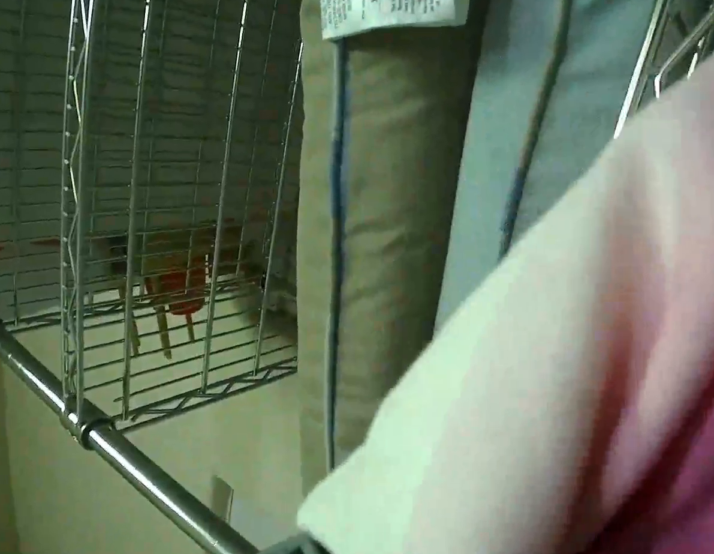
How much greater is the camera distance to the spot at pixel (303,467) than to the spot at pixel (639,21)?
Estimated 8.5 in.
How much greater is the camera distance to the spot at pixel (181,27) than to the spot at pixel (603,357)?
Estimated 24.6 in.
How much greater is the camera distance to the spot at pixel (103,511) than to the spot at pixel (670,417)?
Estimated 62.6 in.
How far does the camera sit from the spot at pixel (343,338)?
It's 14.6 in away.
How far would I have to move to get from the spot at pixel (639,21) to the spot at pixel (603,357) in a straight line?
Roughly 8.1 in in a straight line.
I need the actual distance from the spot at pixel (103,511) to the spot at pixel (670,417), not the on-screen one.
approx 75.2 in
